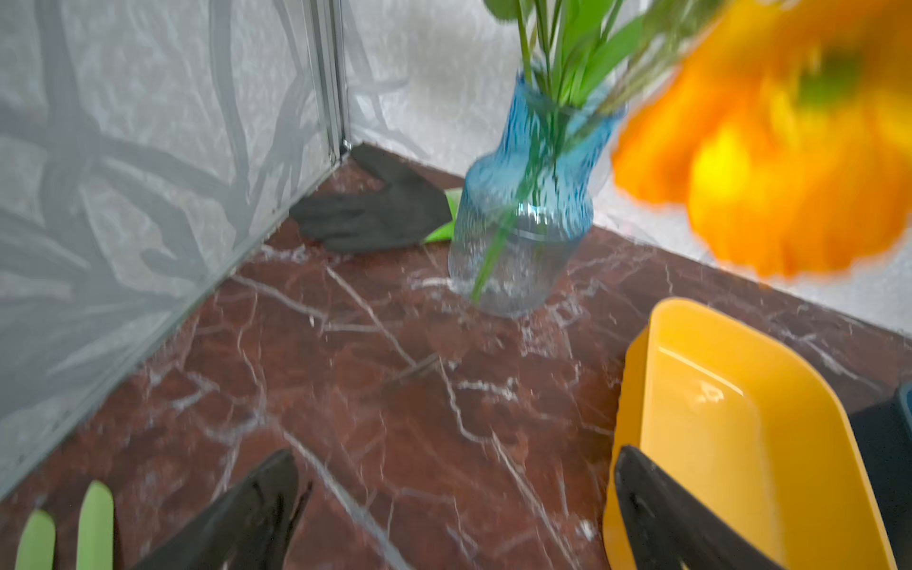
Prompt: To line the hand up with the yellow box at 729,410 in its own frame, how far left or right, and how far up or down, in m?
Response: 0.276 to the right, then 0.163 down

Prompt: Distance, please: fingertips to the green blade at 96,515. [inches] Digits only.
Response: 10.2

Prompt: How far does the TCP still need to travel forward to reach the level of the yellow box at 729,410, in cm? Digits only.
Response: 16.9

